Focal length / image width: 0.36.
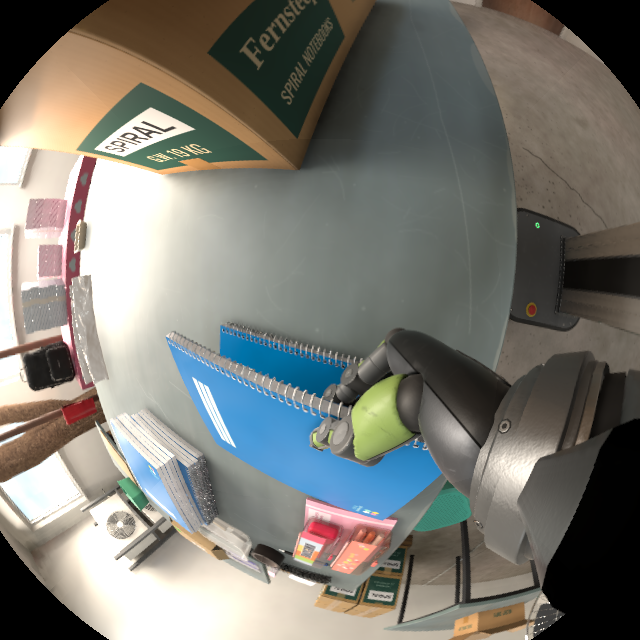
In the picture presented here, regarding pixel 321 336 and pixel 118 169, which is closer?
pixel 321 336

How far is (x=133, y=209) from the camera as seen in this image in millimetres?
338

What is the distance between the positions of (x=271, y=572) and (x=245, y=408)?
8.432 feet

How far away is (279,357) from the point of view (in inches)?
9.80

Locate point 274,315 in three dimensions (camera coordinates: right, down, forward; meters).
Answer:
(-0.051, -0.005, 0.254)

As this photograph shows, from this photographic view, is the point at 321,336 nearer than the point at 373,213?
No

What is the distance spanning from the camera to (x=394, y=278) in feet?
0.673

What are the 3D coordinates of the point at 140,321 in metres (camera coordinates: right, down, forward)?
(-0.361, 0.003, 0.367)

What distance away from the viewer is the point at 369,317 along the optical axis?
0.219m

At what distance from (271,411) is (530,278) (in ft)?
2.732

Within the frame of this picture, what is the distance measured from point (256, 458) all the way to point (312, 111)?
0.419m

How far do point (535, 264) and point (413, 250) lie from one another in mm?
705

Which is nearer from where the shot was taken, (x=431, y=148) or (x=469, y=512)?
(x=431, y=148)

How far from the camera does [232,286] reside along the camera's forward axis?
10.56 inches

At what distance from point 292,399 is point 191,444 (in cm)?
39.2

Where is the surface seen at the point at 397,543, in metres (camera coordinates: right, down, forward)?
(0.138, 0.399, 0.257)

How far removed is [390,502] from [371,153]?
0.356m

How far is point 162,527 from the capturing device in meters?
1.497

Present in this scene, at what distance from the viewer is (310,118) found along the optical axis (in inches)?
7.23

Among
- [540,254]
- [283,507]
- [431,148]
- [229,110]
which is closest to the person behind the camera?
[229,110]

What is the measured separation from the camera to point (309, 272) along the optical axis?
0.762 ft

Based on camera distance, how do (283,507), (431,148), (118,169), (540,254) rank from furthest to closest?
(540,254)
(118,169)
(283,507)
(431,148)

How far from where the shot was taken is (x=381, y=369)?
0.137 meters
